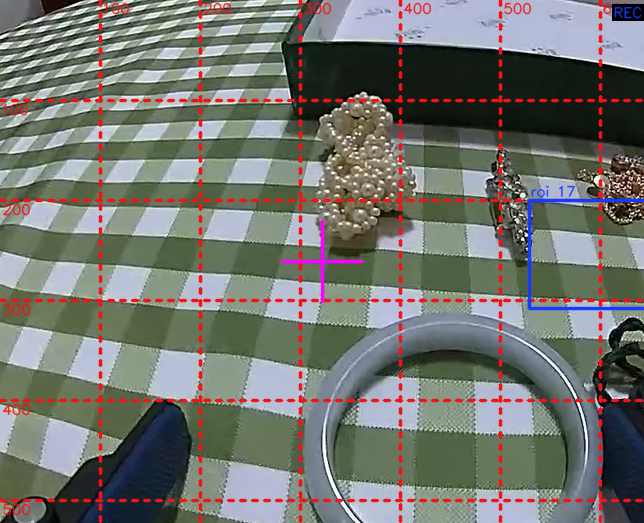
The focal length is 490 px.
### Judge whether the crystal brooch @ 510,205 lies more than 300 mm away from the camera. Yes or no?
No

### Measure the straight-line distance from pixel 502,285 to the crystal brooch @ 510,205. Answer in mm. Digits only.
28

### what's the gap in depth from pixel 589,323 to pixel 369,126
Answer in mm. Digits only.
37

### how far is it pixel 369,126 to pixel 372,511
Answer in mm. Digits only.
118

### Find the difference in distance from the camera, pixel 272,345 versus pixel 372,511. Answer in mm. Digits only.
32

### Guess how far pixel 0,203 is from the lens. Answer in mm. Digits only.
193

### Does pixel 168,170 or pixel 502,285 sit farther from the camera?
pixel 168,170

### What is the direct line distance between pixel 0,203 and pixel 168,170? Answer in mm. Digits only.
89

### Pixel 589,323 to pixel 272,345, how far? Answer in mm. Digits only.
89

